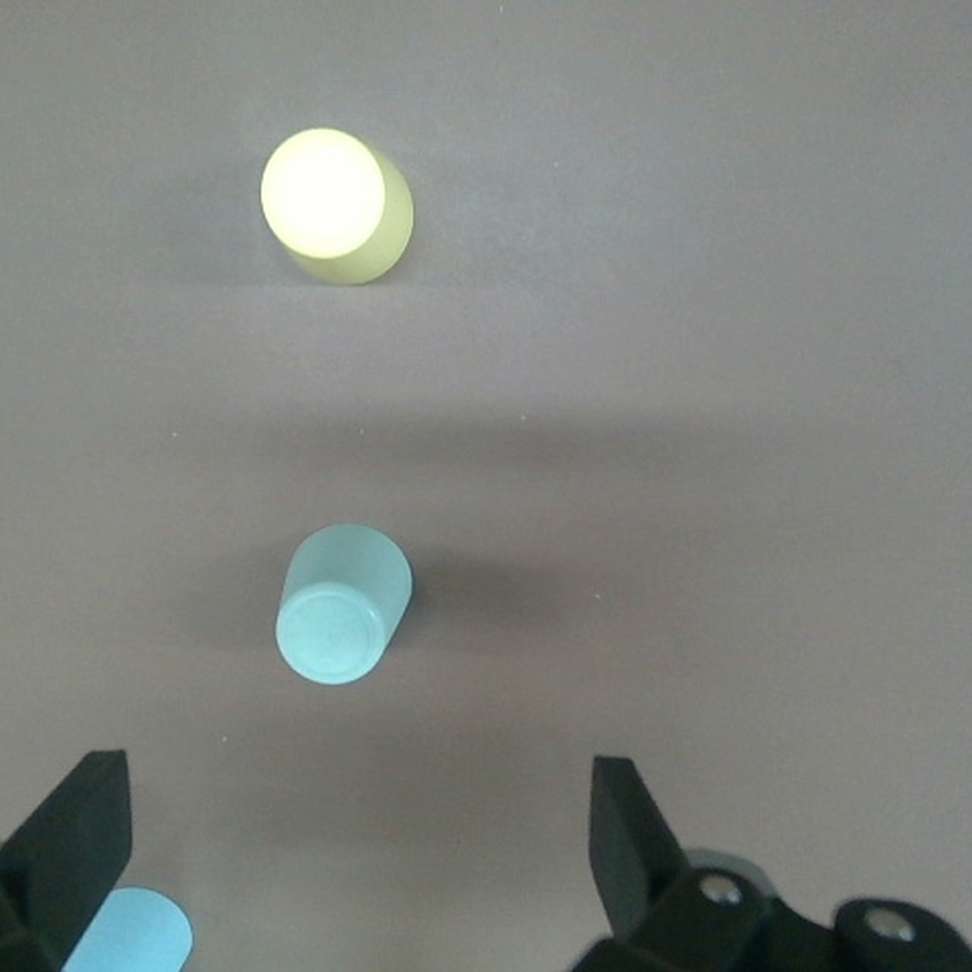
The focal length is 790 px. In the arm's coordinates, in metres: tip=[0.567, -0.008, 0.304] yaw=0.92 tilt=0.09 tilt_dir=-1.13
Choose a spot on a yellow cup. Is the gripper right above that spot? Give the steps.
Yellow cup: at (337, 205)
Where the gripper would land: (418, 487)
Gap right in the image ≈ -0.032 m
Gap up in the image ≈ 0.148 m
Image right, in the arm's axes = (cos(yaw), sin(yaw)) = (cos(0.92), sin(0.92)) = (0.606, 0.796)
Image up, in the arm's axes = (-sin(yaw), cos(yaw)) = (-0.796, 0.606)
Move = gap right × image right + gap up × image up = -0.032 × (0.606, 0.796) + 0.148 × (-0.796, 0.606) = (-0.137, 0.064) m
Target = tip + move = (0.567, -0.008) + (-0.137, 0.064) = (0.430, 0.056) m
Length of the move = √((-0.137)² + 0.064²) = 0.151 m
Lined up (within 0.02 m)? 0.151 ≥ 0.02, so no
